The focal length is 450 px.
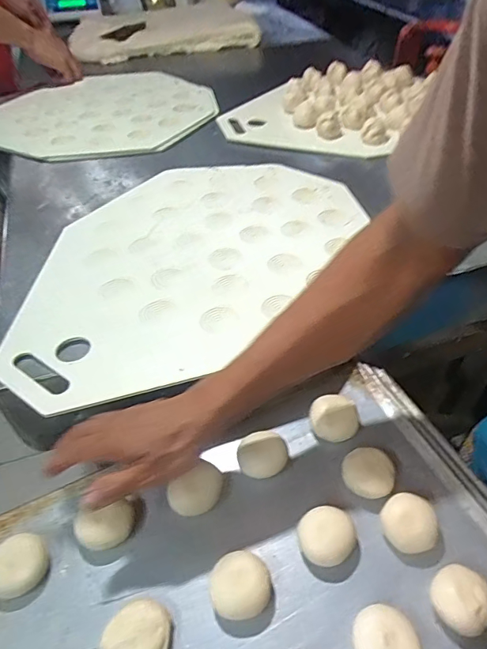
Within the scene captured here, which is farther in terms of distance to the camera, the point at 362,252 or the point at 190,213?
the point at 190,213

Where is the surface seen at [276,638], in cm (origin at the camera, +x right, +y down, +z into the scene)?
(2.7, 25.3, 34.2)

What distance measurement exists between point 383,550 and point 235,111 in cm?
80.8

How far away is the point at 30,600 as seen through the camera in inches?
14.71

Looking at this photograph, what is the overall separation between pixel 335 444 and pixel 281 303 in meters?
0.169

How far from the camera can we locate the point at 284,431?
1.537ft

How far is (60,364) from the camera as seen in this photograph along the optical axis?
0.457m

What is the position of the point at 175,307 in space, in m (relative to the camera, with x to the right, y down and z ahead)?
(-0.077, -0.019, 0.518)

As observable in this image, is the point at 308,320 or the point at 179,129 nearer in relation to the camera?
the point at 308,320

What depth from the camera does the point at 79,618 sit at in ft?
1.189

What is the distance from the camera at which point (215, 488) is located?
0.414 m

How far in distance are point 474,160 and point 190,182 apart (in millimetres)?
521

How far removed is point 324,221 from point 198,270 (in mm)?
197

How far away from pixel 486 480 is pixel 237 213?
0.496 m

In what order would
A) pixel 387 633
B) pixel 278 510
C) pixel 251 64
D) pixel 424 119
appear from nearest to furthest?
pixel 424 119
pixel 387 633
pixel 278 510
pixel 251 64

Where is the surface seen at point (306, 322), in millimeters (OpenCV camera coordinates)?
(52, -1, 367)

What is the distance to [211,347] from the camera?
1.544ft

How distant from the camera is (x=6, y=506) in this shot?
114.3 cm

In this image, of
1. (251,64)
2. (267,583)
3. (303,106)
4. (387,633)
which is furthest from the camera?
(251,64)

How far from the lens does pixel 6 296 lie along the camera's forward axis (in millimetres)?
549

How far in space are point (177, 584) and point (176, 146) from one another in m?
0.709

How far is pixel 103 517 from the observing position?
1.279 ft

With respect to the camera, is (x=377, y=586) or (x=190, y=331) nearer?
(x=377, y=586)
